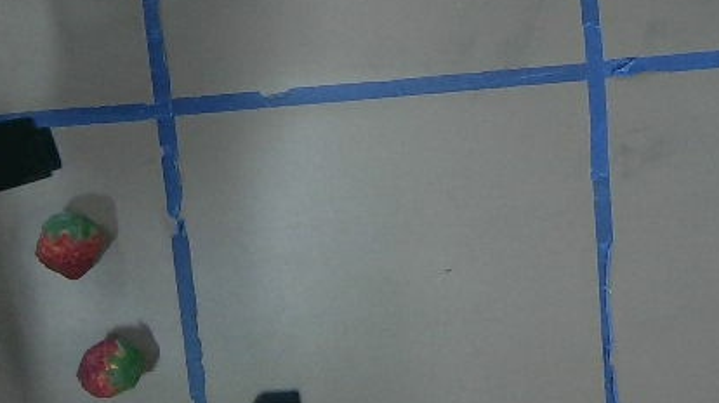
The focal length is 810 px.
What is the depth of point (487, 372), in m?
0.474
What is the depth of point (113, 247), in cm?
45.8
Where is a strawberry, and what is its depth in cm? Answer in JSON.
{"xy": [72, 244], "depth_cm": 42.9}
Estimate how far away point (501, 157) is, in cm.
46.1
